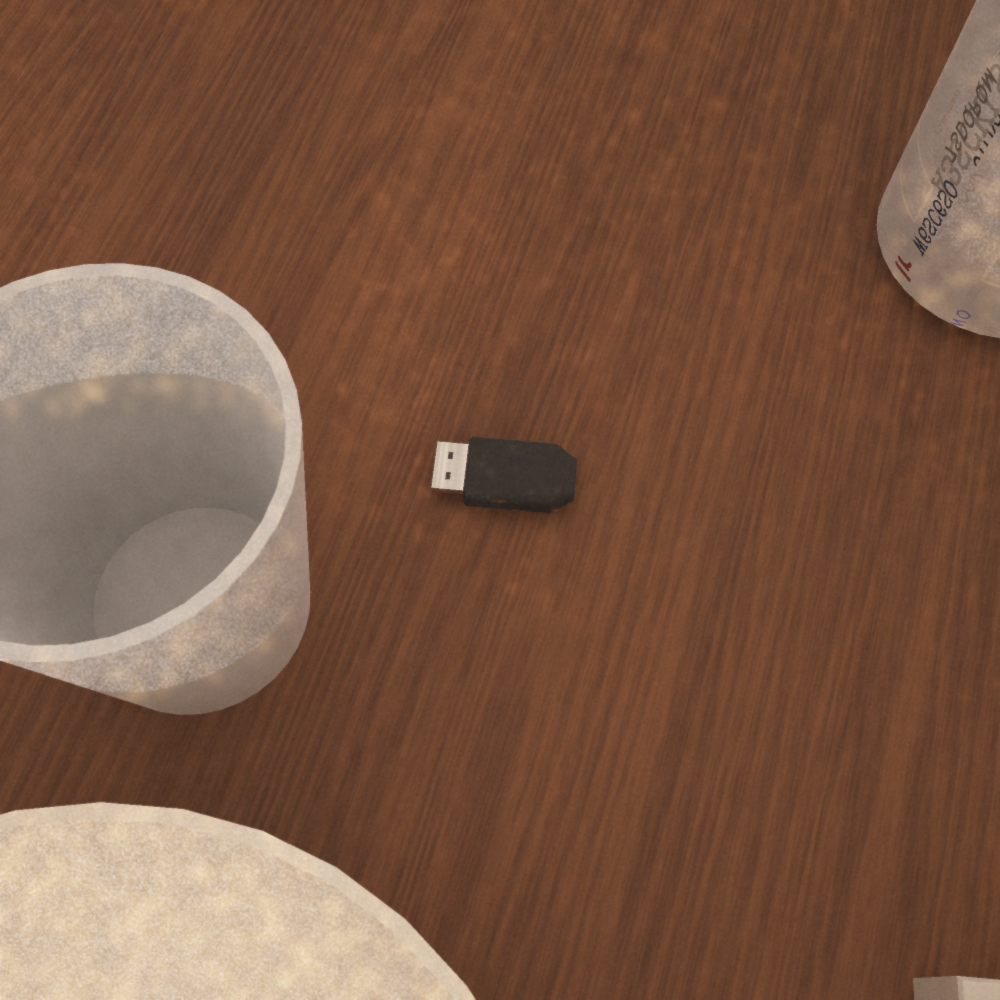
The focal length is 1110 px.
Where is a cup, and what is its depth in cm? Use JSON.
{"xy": [148, 489], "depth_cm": 28.9}
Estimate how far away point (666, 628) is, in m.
0.292
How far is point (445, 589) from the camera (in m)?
0.296
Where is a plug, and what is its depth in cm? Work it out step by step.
Location: (506, 474)
Edges: (433, 468), (575, 480)
Size in the image = √((575 − 433)² + (480 − 468)²) = 143 px
Physical size ≈ 3.9 cm
Depth = focal length × physical size ÷ size in the image = 1110 × 3.9 ÷ 143 = 30.3 cm
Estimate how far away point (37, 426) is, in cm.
25.1
